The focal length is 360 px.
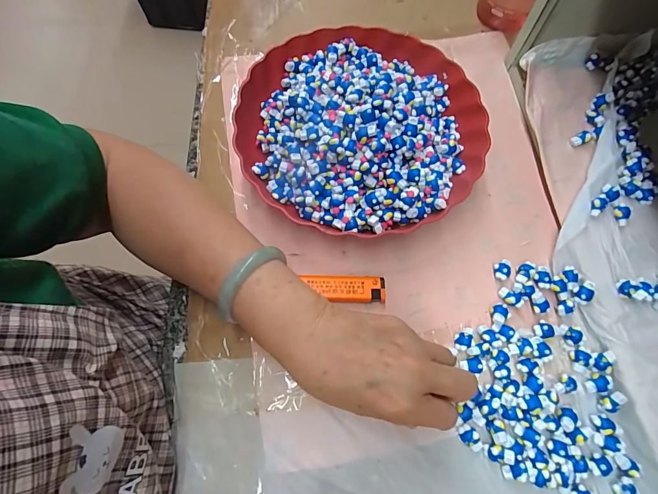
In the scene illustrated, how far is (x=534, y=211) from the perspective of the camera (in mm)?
372

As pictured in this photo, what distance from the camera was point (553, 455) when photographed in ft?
0.935

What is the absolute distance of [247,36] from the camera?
1.508 feet

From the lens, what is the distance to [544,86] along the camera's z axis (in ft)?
1.342

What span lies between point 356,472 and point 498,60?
0.482 meters

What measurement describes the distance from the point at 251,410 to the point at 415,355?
0.147 m

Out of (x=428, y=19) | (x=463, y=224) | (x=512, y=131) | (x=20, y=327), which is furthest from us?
(x=428, y=19)

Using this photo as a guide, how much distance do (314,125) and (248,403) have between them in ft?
0.838

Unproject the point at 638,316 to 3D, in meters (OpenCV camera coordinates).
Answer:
(0.267, 0.060, 0.314)

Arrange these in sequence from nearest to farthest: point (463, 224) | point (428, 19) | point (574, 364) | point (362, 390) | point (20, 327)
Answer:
point (20, 327) < point (362, 390) < point (574, 364) < point (463, 224) < point (428, 19)

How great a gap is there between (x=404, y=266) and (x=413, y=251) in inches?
0.71

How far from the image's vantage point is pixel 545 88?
1.340 ft

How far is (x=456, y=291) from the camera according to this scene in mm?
343

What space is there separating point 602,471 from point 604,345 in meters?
0.098

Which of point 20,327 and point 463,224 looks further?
point 463,224

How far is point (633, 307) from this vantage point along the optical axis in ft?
1.039

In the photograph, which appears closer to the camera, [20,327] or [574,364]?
[20,327]

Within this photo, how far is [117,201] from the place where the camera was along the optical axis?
284mm

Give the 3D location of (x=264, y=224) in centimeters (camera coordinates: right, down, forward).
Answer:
(-6.4, -2.3, 36.5)

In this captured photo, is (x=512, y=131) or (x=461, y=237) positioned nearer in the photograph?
(x=461, y=237)

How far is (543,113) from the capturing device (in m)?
0.397

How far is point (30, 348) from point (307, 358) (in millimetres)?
152

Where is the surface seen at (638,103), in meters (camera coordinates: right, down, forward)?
(0.332, -0.153, 0.390)
